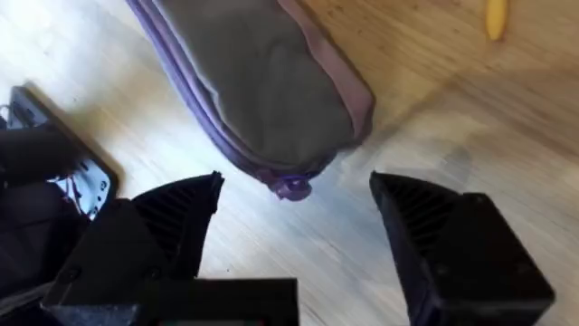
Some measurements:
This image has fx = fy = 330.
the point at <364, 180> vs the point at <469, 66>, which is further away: The point at <364, 180> is farther.
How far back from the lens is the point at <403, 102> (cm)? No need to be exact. Depth: 21cm.
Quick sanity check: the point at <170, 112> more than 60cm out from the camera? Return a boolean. False
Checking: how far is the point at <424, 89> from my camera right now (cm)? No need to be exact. Approximately 21cm.
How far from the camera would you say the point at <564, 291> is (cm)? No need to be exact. Approximately 19cm.
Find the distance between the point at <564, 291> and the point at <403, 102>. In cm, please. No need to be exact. approx 14cm
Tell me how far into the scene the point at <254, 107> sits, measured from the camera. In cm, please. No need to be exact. Around 17cm.
